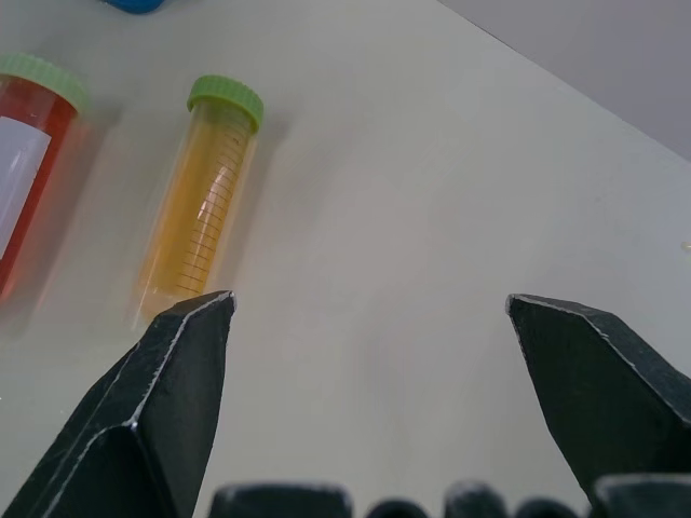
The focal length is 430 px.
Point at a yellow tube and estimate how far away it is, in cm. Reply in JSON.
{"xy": [205, 205], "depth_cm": 19.0}
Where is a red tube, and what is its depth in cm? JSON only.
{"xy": [27, 162], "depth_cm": 17.6}
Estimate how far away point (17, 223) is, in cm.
17.3
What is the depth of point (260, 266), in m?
0.209
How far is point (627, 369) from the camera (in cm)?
6.4
